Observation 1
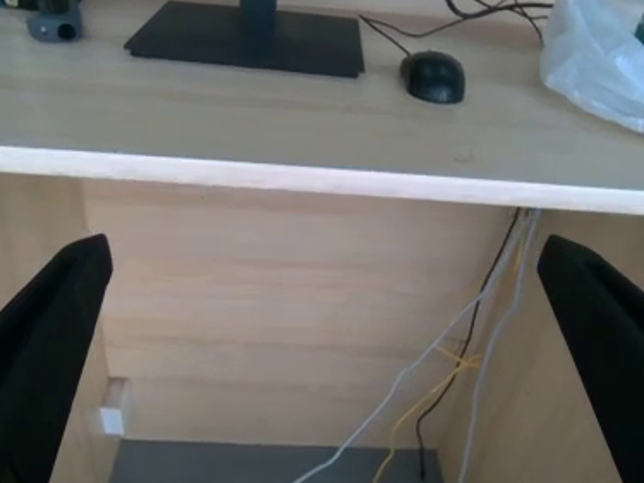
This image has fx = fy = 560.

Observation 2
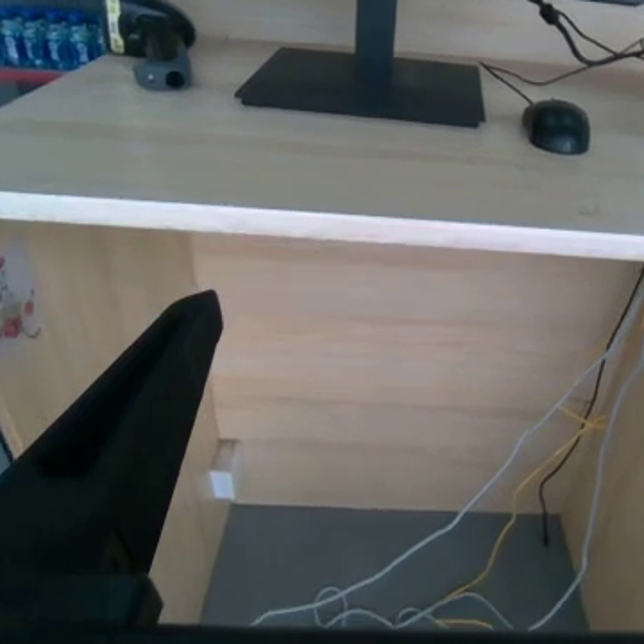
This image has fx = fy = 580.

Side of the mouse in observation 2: right.
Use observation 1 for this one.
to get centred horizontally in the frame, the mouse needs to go left.
